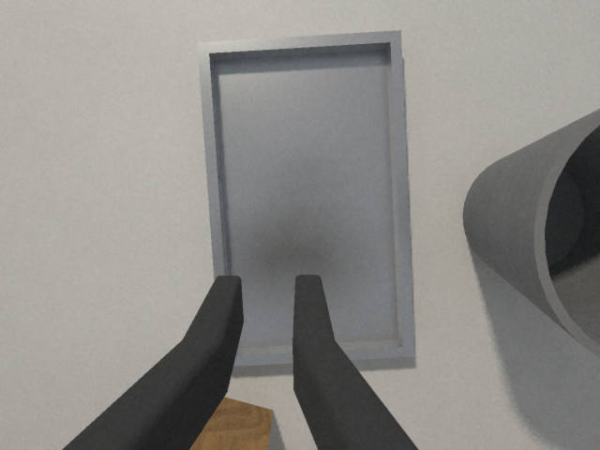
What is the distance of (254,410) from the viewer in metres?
0.231

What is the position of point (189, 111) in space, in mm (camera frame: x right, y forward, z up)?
(-53, 226, 55)

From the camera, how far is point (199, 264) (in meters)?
0.231

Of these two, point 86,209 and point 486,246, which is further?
point 86,209

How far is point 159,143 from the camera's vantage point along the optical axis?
22.7 cm

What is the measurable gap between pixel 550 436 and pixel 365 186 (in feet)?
0.515

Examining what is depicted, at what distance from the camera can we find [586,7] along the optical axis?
0.221m

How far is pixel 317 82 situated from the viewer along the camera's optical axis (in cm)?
22.1

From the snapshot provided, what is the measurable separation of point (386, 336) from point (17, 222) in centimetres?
18.8

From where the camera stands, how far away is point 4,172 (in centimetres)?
22.8

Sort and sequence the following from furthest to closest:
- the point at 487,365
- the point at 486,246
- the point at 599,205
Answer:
the point at 487,365, the point at 599,205, the point at 486,246

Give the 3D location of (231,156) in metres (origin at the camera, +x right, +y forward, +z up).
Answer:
(-0.033, 0.224, 0.033)

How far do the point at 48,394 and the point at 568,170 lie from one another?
0.901 ft

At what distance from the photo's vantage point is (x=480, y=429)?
236 millimetres

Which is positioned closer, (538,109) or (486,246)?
(486,246)

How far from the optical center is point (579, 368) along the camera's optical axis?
23.4 centimetres

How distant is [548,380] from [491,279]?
5.9cm

